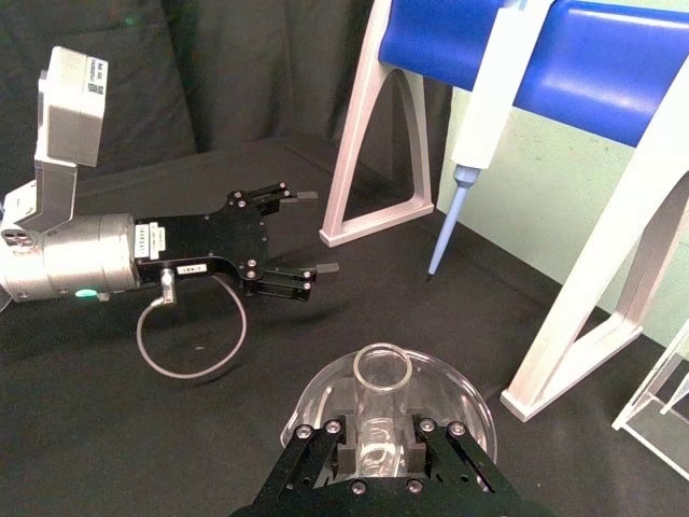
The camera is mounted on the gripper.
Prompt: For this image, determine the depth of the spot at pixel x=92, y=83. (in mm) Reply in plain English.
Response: The distance from the camera to the spot at pixel x=92, y=83 is 199 mm.

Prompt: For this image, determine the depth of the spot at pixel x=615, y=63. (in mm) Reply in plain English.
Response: The distance from the camera to the spot at pixel x=615, y=63 is 248 mm.

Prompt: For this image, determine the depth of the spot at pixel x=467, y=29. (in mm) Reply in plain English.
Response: The distance from the camera to the spot at pixel x=467, y=29 is 326 mm.

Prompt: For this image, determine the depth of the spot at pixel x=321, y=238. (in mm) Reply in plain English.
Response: The distance from the camera to the spot at pixel x=321, y=238 is 523 mm.

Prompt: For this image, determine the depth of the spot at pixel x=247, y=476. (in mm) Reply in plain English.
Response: The distance from the camera to the spot at pixel x=247, y=476 is 293 mm.

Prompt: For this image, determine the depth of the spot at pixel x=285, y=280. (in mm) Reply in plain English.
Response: The distance from the camera to the spot at pixel x=285, y=280 is 323 mm.

